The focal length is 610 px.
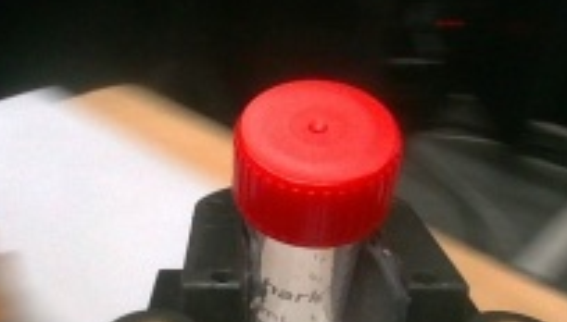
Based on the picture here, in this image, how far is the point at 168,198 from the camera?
462 millimetres

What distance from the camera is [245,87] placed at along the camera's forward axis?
5.472ft

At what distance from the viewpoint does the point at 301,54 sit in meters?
1.56

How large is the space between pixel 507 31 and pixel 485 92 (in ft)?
0.66

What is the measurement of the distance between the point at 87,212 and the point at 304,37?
1.17 m

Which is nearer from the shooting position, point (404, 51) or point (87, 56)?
point (87, 56)

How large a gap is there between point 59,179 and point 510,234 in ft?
4.43

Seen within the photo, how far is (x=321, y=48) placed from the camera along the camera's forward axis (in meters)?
1.54

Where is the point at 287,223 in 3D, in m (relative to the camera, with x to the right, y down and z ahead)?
(0.000, 0.007, 0.070)

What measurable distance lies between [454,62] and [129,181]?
1.74 meters

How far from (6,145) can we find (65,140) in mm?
49

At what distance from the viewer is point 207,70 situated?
1.66m

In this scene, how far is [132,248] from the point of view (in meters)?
0.41

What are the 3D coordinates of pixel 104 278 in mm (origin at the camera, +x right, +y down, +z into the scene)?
(-115, 76, 376)

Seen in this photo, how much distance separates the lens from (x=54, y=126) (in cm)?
54.8

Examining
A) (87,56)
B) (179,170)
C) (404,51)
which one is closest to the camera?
(179,170)

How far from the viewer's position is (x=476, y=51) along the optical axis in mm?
2101

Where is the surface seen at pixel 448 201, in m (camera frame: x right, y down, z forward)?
(0.450, 0.114, 1.692)

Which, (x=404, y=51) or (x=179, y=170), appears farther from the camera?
(x=404, y=51)

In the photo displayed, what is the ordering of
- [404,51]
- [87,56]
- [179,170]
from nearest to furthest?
[179,170] → [87,56] → [404,51]

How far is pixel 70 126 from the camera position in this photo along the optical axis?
550 millimetres

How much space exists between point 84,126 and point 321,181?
20.55 inches
